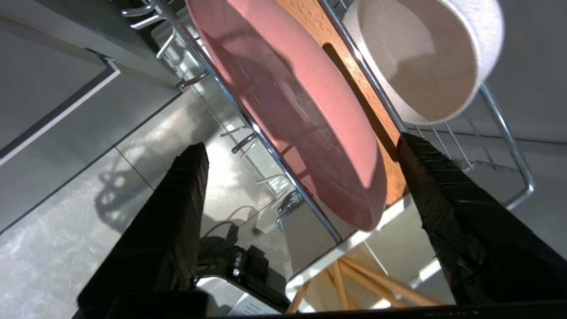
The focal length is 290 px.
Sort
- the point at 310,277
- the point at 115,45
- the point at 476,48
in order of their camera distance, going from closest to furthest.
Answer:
the point at 476,48, the point at 310,277, the point at 115,45

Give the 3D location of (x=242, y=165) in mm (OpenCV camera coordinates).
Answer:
(-106, 12, 787)

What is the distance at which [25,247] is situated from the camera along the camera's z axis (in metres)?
0.790

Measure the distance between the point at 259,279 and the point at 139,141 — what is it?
463 mm

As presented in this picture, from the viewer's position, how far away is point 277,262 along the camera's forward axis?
0.836m

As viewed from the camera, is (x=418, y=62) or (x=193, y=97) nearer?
(x=418, y=62)

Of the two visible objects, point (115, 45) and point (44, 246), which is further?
point (44, 246)

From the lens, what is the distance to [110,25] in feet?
1.099

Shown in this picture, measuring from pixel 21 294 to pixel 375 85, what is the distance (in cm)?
106.0

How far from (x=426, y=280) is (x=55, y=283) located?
3.170 feet

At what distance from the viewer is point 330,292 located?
0.843 feet

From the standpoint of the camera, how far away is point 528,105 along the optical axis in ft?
1.075

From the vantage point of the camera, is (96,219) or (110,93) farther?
(96,219)

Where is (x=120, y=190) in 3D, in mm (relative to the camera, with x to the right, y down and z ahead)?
(-445, 81, 801)

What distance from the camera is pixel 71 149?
536 millimetres

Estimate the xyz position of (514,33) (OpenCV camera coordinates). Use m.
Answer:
(0.235, -0.127, 0.288)

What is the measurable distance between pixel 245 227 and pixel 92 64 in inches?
23.43

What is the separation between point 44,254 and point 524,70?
43.00 inches

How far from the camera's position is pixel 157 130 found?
755mm

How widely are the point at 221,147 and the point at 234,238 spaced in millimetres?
261

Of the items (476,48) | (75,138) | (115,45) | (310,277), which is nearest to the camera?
(476,48)

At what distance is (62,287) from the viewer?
0.805m

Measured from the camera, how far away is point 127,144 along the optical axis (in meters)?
0.759
